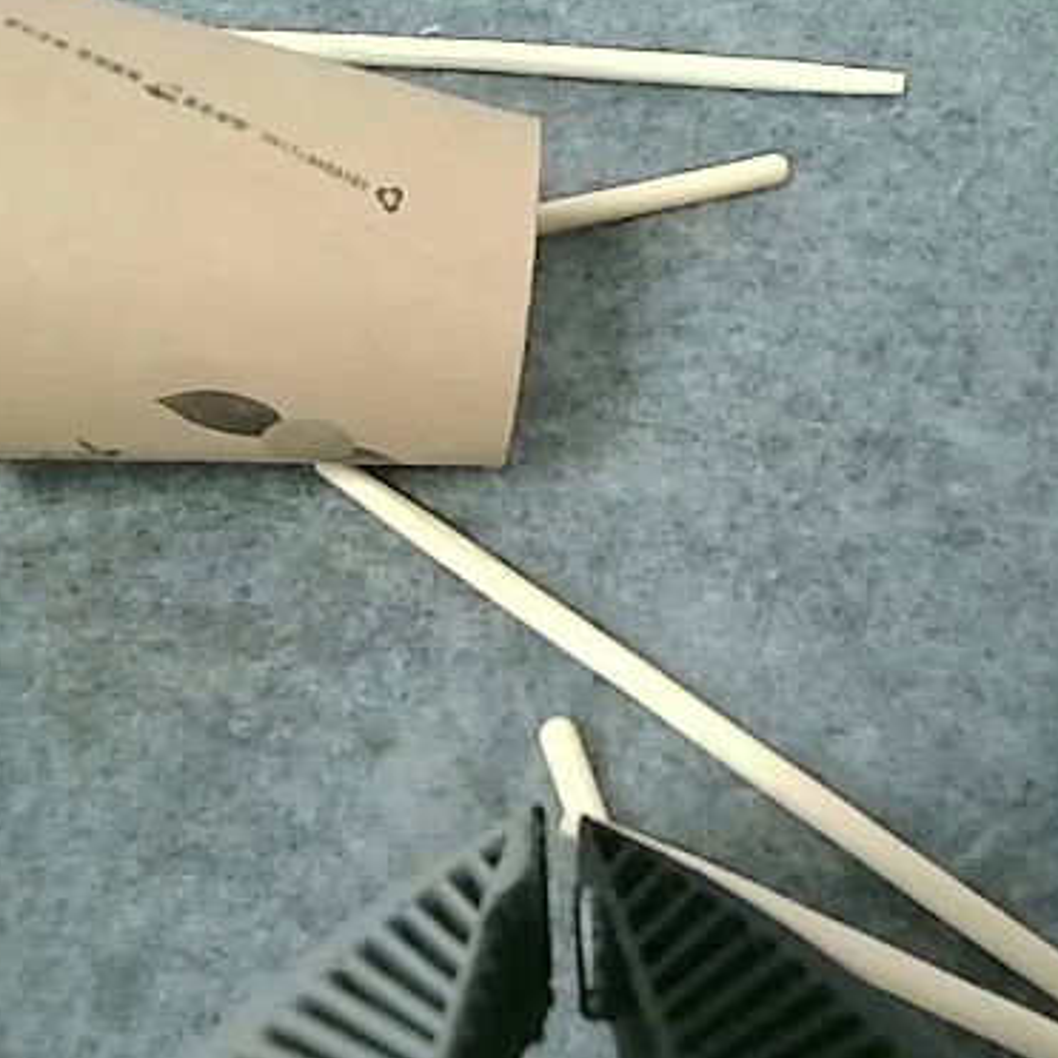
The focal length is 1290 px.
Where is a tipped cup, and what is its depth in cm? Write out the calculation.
Pixel: (172, 243)
Edge pixels: (171, 18), (171, 460)
Apparent span = 460 - 18 = 442 px
Real span ≈ 5.0 cm
Depth = focal length × real span / apparent span = 1290 × 5.0 / 442 = 14.6 cm
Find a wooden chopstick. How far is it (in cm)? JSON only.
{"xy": [571, 774], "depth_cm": 16.5}
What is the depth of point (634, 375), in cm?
18.7
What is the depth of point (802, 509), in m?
0.18
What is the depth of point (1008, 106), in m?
0.20
